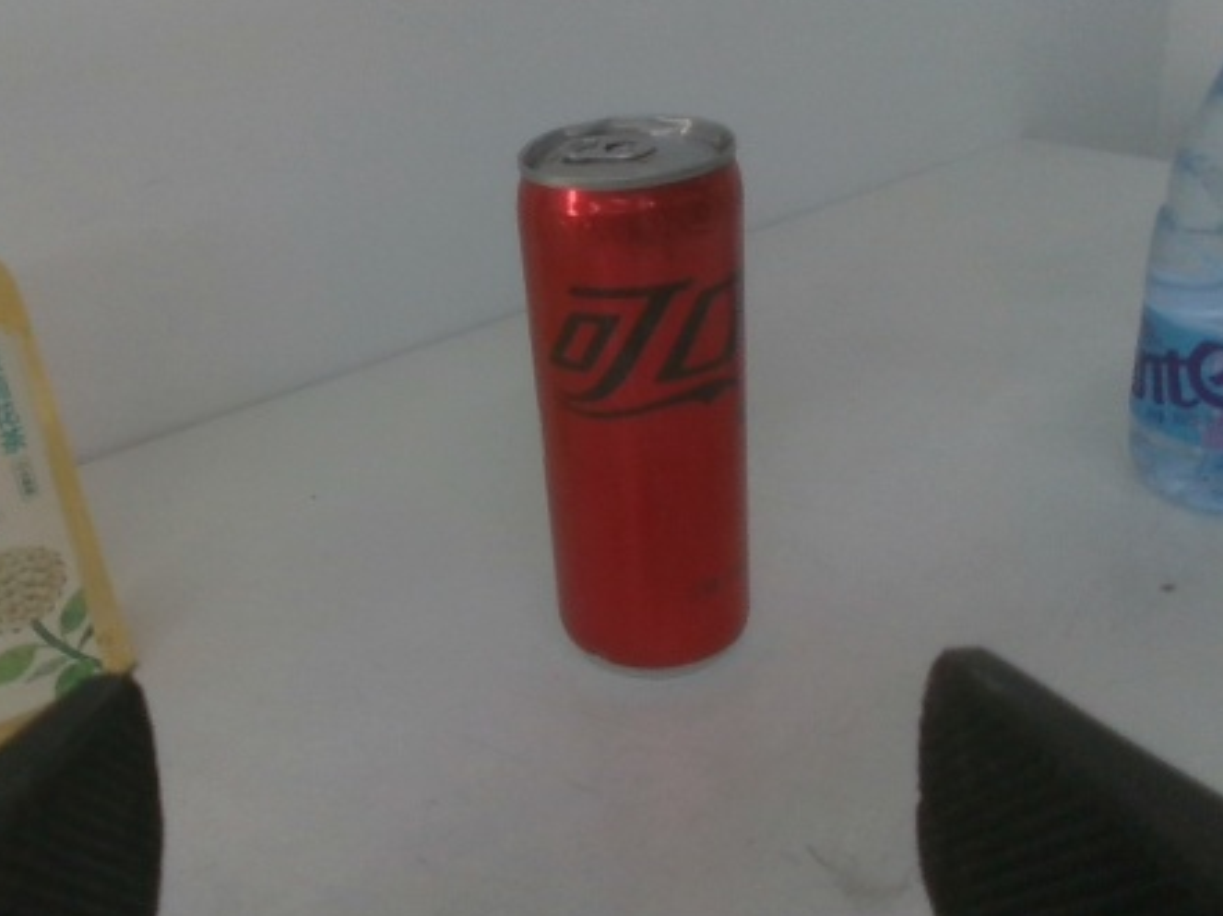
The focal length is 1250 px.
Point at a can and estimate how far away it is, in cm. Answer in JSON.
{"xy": [637, 391], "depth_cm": 30.8}
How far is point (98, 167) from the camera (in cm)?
49.9
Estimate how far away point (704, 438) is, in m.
0.320
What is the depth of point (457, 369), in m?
0.581
